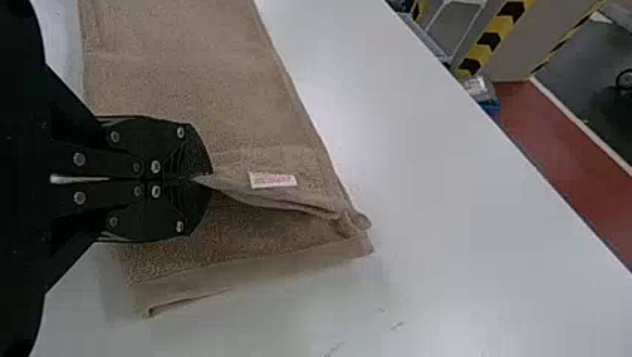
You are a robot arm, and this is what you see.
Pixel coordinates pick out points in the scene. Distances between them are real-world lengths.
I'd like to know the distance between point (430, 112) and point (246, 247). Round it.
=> 28cm
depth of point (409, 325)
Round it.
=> 23cm
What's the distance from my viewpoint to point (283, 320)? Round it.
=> 20cm
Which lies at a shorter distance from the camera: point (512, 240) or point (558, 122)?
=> point (512, 240)
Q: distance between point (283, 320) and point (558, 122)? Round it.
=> 286cm
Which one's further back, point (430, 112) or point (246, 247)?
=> point (430, 112)
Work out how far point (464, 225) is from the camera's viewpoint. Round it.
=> 30cm
